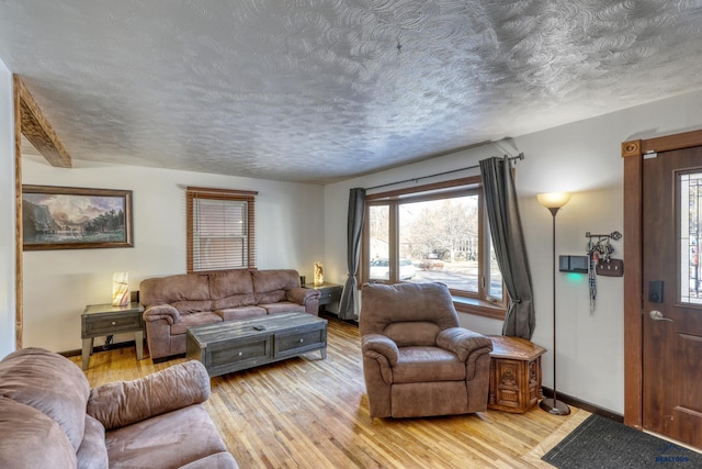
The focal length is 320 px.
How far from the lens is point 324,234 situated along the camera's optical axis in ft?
20.2

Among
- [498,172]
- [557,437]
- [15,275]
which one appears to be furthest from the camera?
[498,172]

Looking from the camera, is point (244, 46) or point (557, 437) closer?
point (244, 46)

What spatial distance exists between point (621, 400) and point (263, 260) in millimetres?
4756

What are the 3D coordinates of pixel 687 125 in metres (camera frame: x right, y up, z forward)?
(2.35, 0.76, 2.22)

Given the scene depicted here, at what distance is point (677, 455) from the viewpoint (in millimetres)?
2119

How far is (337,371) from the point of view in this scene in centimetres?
347

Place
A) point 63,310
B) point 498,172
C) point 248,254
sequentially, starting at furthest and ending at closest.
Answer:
point 248,254, point 63,310, point 498,172

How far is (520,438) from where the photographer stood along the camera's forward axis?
2309 millimetres

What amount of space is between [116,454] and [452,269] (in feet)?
11.7

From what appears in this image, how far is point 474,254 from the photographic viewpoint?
12.4 feet

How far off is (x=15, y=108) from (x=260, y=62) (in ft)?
5.02

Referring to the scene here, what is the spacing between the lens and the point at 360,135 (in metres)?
3.05

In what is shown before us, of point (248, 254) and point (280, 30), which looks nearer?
point (280, 30)

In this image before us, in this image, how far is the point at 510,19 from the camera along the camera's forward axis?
1426 millimetres

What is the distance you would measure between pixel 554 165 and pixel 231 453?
3477 millimetres

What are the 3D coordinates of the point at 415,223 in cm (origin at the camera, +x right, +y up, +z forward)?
(92, 16, 457)

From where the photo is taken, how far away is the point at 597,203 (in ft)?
8.66

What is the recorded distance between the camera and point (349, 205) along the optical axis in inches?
207

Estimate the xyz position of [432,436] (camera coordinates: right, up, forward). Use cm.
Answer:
(60, -149, 234)

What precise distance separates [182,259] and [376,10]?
4.44 m

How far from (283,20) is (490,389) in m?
3.02

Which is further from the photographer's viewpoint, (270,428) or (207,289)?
(207,289)
